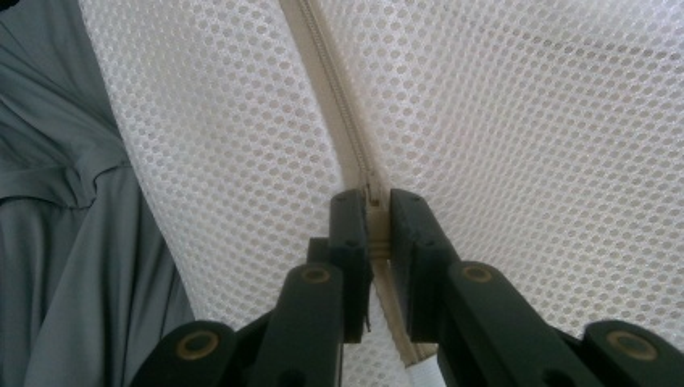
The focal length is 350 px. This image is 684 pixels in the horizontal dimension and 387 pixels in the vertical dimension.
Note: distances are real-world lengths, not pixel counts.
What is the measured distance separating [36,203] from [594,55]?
0.295m

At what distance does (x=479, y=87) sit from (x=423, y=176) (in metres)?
0.038

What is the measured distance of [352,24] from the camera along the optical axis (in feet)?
0.338

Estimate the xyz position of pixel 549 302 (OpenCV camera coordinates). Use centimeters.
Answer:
(7.2, 3.8, 12.1)

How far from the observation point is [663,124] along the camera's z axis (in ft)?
0.379

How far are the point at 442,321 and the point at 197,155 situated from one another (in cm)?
7.8

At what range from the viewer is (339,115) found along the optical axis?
97mm

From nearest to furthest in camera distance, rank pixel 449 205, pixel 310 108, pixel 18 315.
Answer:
pixel 310 108 < pixel 449 205 < pixel 18 315

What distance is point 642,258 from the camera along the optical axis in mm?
119

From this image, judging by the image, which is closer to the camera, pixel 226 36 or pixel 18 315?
pixel 226 36

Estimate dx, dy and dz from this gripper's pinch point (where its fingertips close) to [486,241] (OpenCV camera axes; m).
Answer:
(0.043, 0.011, 0.013)

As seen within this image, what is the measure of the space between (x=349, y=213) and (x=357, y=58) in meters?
0.046

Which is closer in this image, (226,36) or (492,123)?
(226,36)

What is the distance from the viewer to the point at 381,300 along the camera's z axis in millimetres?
100

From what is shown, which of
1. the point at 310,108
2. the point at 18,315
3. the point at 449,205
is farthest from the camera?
the point at 18,315

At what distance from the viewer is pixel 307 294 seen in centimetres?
6.3

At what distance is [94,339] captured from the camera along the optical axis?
0.204 metres

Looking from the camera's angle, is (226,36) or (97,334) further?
(97,334)

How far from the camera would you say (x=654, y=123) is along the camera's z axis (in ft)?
0.383

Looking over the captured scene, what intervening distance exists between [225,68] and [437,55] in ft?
0.208

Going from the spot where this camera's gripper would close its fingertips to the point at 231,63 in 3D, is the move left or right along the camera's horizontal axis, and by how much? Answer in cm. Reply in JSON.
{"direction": "left", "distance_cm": 3.9}

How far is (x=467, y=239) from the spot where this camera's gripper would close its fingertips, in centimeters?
3.9

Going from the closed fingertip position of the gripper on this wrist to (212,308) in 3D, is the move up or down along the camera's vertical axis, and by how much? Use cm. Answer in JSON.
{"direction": "down", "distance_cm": 3.1}

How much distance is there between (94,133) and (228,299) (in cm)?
18.1

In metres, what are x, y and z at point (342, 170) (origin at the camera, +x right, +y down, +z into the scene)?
(0.000, -0.006, 0.098)

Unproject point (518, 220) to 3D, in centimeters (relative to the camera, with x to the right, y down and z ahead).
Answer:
(6.5, 1.0, 12.8)

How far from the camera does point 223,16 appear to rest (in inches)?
3.80
